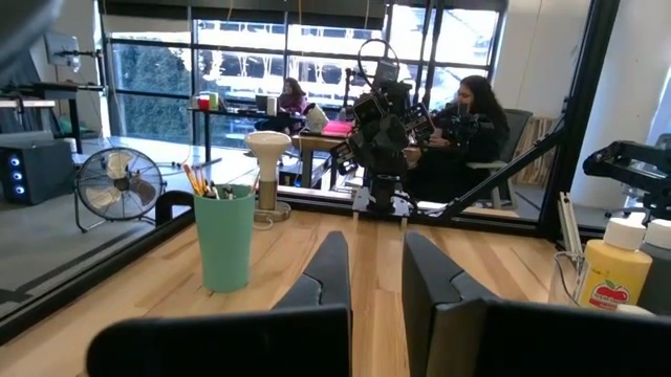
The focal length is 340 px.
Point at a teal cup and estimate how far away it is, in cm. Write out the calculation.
Location: (224, 215)
Edge pixels: (199, 238), (251, 238)
Span in pixels = 251 - 199 = 52 px
Physical span ~ 6.4 cm
Distance = focal length * physical span / span in pixels = 340 * 6.4 / 52 = 41.8 cm
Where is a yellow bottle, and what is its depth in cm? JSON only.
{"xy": [615, 266], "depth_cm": 30.9}
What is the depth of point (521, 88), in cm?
382.0
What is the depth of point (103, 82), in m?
3.790
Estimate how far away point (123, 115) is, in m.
4.578
